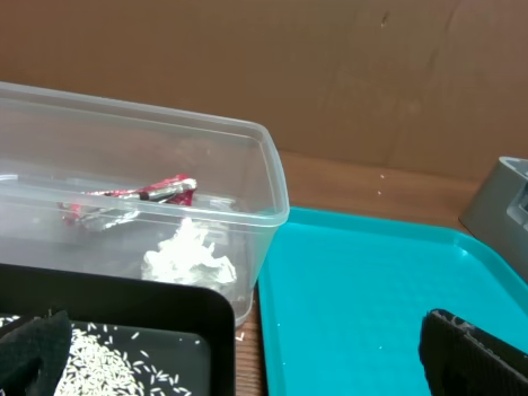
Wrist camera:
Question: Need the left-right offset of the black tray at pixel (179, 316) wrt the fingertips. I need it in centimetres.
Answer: Left by 5.0 centimetres.

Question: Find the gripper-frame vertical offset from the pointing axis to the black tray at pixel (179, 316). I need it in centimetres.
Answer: Down by 13.1 centimetres.

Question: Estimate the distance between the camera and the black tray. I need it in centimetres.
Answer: 27.4 centimetres.

